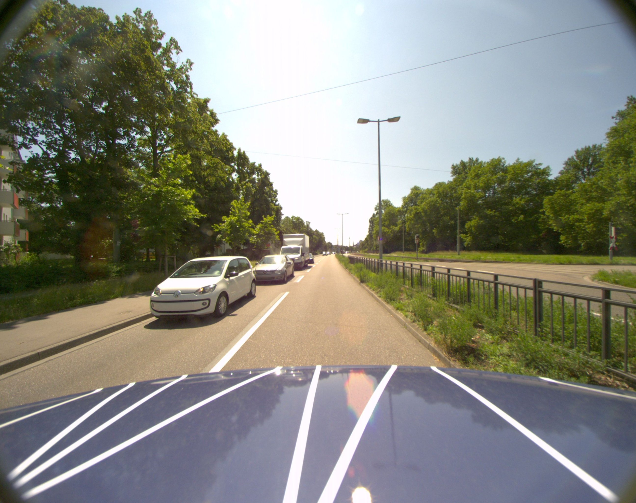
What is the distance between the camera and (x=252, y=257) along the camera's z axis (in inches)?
1283

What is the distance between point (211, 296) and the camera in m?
5.21

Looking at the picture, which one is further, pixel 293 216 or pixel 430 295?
pixel 293 216

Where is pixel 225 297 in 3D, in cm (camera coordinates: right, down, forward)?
(-237, 109, 568)

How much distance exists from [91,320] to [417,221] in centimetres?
7043

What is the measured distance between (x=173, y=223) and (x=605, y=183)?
179ft

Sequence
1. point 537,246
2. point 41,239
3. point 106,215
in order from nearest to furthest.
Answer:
point 106,215
point 41,239
point 537,246

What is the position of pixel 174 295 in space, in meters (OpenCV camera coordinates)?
(-3.25, 0.94, 5.02)

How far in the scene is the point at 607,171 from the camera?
35.0 meters

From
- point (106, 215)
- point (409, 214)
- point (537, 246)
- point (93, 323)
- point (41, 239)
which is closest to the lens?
point (93, 323)

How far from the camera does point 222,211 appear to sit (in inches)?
946

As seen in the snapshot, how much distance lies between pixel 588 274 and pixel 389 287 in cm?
1456

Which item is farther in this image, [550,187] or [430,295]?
[550,187]

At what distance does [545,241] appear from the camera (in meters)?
48.6

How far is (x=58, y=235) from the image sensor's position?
42931 millimetres

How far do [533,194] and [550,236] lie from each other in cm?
1115

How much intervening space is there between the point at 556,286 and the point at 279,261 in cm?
1329

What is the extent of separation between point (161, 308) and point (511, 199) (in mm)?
69520

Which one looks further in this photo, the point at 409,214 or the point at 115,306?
the point at 409,214

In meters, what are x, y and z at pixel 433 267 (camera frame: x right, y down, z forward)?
(10.66, 1.25, 20.84)

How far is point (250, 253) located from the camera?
3286cm

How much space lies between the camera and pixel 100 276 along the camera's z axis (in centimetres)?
1141

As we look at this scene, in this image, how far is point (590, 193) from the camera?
1307 inches
